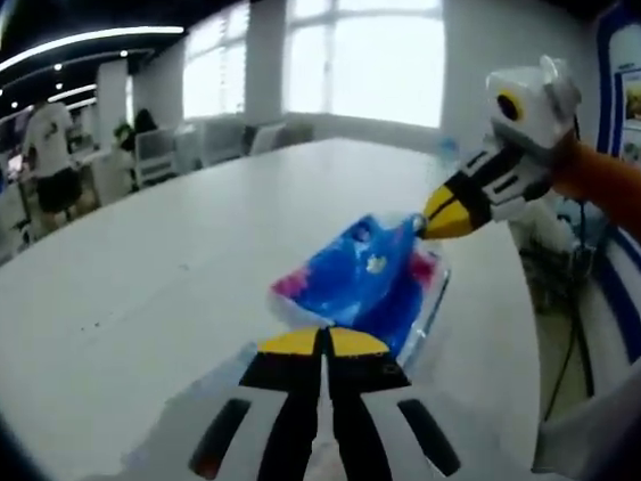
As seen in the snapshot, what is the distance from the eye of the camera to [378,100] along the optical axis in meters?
1.992

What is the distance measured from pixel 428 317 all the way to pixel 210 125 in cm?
242.7

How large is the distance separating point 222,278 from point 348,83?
7.799 feet

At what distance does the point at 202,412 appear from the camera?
0.156ft

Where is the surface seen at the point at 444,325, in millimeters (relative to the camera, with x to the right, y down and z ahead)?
(176, 124, 298)

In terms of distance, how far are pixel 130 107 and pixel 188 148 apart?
14.687ft

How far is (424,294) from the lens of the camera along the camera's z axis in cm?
17.9

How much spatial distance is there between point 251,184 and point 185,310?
559 mm

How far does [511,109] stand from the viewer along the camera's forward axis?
12.3 centimetres

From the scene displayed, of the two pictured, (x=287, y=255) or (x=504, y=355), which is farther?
(x=287, y=255)

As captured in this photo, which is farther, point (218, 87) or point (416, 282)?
point (218, 87)

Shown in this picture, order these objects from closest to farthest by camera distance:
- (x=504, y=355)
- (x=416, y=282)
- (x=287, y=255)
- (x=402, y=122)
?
(x=416, y=282)
(x=504, y=355)
(x=287, y=255)
(x=402, y=122)

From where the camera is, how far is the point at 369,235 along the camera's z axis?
0.213m

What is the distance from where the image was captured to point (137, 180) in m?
1.878

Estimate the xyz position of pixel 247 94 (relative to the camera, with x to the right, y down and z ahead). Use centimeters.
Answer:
(-96.8, -190.8, 265.6)

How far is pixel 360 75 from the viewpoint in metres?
1.950

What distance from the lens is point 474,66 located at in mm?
1343

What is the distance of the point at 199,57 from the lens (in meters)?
2.766

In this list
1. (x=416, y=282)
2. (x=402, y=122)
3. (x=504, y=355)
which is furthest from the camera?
(x=402, y=122)

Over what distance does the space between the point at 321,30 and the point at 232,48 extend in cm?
145.3

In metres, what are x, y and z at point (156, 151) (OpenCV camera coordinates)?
(-1.708, -0.897, 1.959)

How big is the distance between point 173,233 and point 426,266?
1.704ft

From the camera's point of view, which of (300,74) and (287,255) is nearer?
(287,255)
